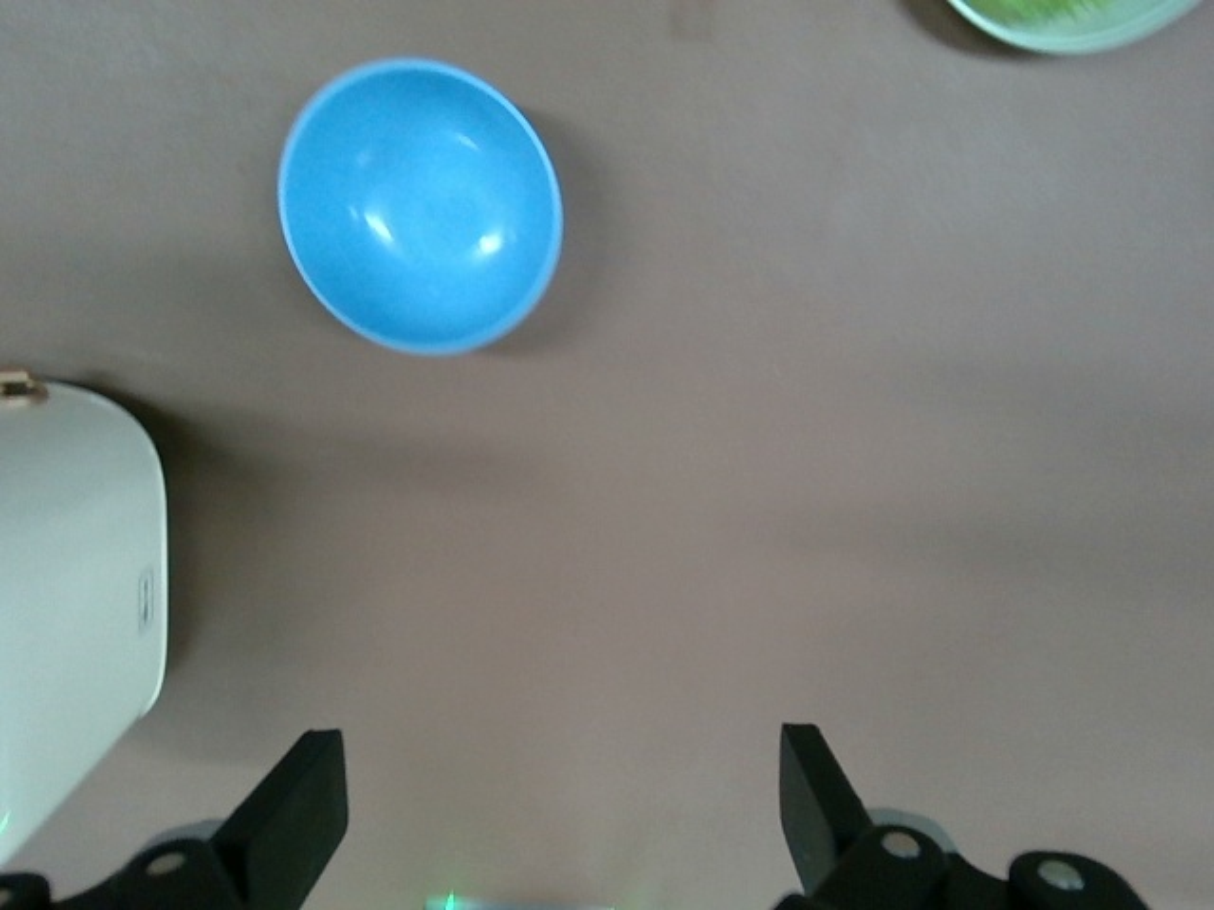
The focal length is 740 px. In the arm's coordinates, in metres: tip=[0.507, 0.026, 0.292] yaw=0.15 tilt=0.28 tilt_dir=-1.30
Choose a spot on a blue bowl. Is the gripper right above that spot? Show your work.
Blue bowl: pixel (420, 194)
Spot straight below the gripper: (576, 390)
Error right in the image ≈ -0.081 m
Error up in the image ≈ 0.113 m
Image right, in the arm's axes = (cos(yaw), sin(yaw)) = (cos(0.15), sin(0.15)) = (0.989, 0.149)
Image up, in the arm's axes = (-sin(yaw), cos(yaw)) = (-0.149, 0.989)
Move = error right × image right + error up × image up = -0.081 × (0.989, 0.149) + 0.113 × (-0.149, 0.989) = (-0.097, 0.100) m
Target = tip + move = (0.507, 0.026) + (-0.097, 0.100) = (0.410, 0.126) m
Distance to move = √((-0.097)² + 0.100²) = 0.139 m
Lined up (within 0.02 m)? 0.139 ≥ 0.02, so no
